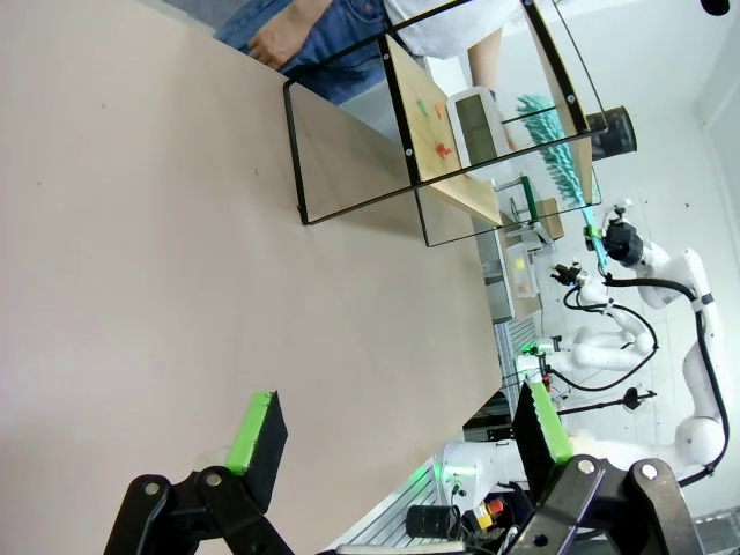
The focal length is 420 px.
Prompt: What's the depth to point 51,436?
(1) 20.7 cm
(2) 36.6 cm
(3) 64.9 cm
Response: (1) 20.7 cm

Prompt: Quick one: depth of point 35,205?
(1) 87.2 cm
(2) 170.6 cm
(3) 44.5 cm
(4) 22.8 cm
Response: (4) 22.8 cm

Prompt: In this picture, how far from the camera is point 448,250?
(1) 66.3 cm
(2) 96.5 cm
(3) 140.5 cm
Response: (2) 96.5 cm

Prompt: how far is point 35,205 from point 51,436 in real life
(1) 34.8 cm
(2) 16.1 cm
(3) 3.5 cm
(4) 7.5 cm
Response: (2) 16.1 cm

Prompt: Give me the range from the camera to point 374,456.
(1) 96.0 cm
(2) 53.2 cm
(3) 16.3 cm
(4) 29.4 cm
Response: (2) 53.2 cm

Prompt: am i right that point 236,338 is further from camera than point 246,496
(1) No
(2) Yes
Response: (2) Yes

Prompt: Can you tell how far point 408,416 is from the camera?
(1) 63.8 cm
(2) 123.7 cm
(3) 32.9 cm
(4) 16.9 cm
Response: (1) 63.8 cm

